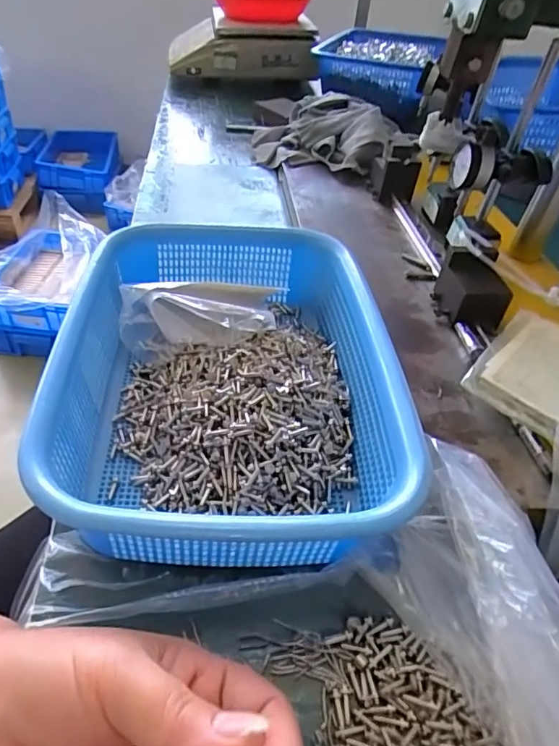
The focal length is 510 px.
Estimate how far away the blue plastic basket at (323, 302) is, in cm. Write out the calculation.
Opposite edges: (18, 452), (429, 452)
True size ~ 28.8 cm
Size in the image = 429 - 18 = 411 px
Depth = focal length * true size / size in the image = 510 * 28.8 / 411 = 35.7 cm
